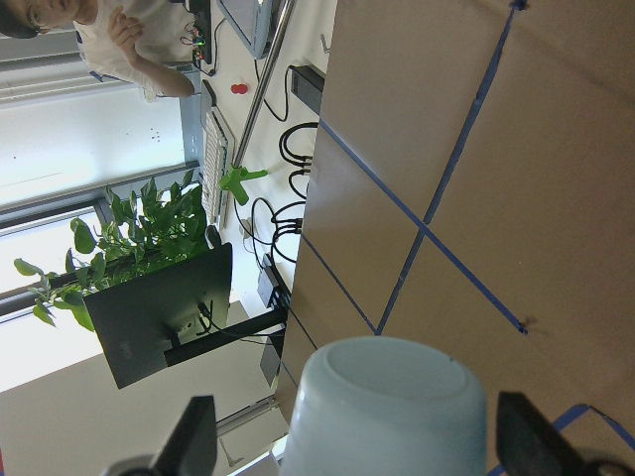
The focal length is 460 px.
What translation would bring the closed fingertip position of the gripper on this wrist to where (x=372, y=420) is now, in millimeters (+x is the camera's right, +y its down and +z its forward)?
(3, -8, -36)

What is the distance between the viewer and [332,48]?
1.930ft

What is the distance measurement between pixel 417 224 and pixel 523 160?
0.171m

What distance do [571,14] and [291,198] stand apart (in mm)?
716

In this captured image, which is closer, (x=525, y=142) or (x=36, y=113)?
(x=525, y=142)

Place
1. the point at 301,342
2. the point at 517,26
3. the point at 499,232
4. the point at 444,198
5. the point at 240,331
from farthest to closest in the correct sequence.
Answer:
the point at 240,331
the point at 301,342
the point at 444,198
the point at 499,232
the point at 517,26

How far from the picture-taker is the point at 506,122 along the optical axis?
40.7 cm

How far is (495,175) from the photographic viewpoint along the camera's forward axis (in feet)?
1.427

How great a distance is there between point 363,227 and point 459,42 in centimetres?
29.6

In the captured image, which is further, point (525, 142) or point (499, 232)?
point (499, 232)

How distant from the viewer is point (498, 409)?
5.65 inches

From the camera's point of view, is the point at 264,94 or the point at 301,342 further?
the point at 301,342

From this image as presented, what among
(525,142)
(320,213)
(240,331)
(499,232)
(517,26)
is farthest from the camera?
(240,331)

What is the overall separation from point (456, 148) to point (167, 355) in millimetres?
900

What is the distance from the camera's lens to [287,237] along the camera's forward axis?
40.23 inches

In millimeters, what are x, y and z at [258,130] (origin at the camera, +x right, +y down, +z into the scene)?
(-138, -243, 1040)

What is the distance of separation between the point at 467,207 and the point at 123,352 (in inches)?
36.24

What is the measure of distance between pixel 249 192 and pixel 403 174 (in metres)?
0.732

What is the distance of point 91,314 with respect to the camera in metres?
0.927

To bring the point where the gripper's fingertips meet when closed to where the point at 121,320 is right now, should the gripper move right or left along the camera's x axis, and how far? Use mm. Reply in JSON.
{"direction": "left", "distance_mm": 439}

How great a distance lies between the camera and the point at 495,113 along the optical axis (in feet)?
1.360

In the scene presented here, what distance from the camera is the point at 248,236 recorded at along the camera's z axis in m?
1.326

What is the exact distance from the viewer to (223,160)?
1.247m

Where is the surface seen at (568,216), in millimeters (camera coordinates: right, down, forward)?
(207, -18, 385)

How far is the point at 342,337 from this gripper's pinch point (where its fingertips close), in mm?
683

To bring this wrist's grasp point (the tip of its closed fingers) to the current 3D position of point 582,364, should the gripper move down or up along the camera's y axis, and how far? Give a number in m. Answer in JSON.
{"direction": "down", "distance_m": 0.057}

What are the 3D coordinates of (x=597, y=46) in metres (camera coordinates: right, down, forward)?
(0.197, -0.136, 0.325)
